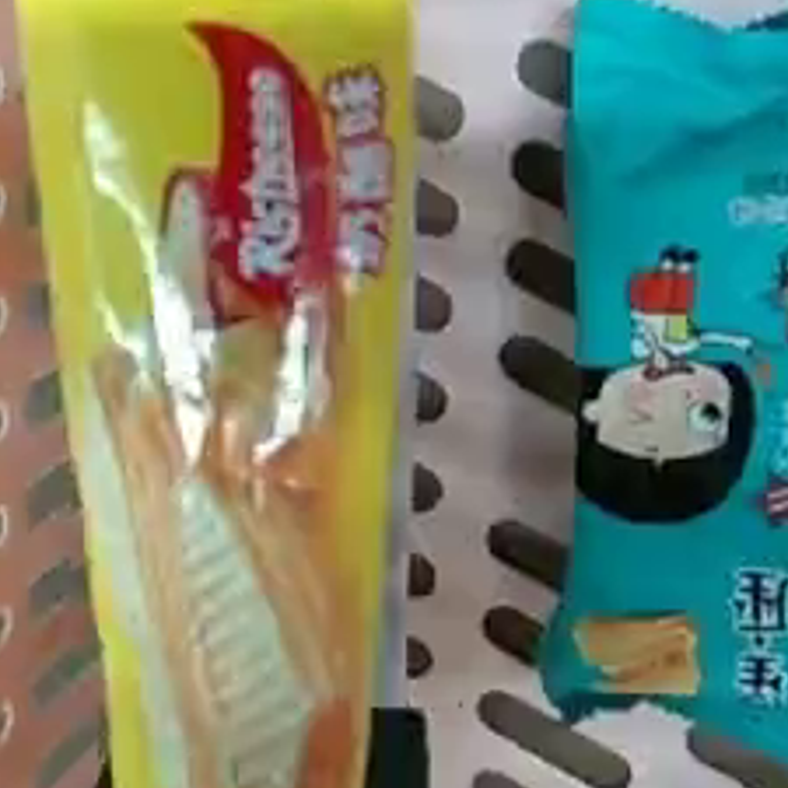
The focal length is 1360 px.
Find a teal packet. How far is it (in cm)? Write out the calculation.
Position in the image: (737, 155)
Opposite edges: (704, 727), (740, 31)
Size in the image = √((740 - 704)² + (727 - 31)²) = 697 px
Real size ≈ 11.4 cm
Distance from the camera = focal length · real size / size in the image = 1360 · 11.4 / 697 = 22.2 cm
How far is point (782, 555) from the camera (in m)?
0.216
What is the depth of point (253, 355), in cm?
10.3
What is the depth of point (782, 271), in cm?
20.7
